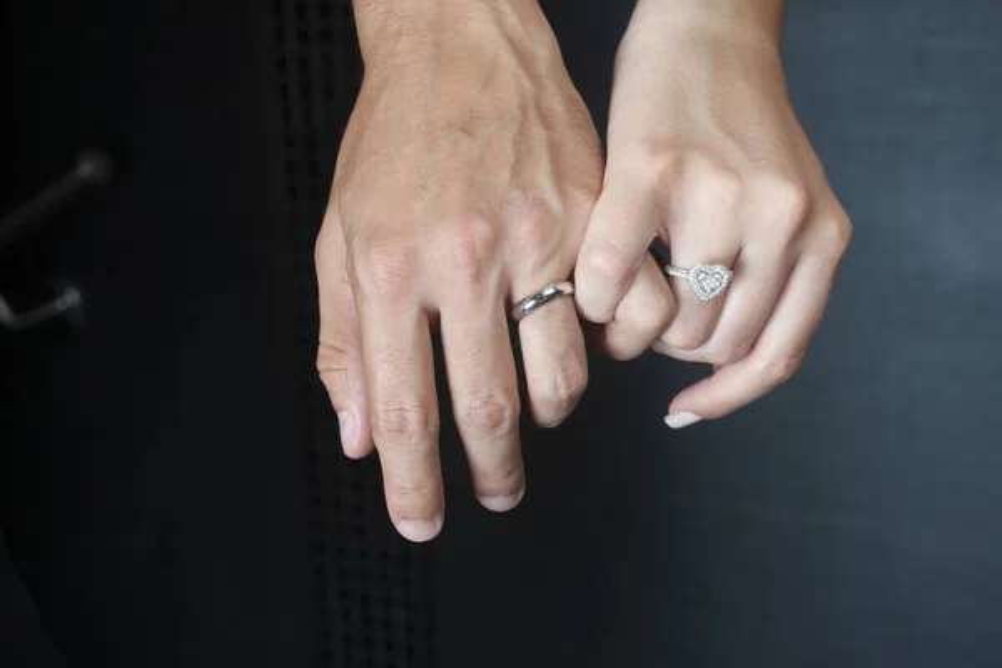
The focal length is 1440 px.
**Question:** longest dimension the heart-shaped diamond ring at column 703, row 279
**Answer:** approx. 0.021 meters

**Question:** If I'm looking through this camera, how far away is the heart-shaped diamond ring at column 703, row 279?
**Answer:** approx. 0.470 meters

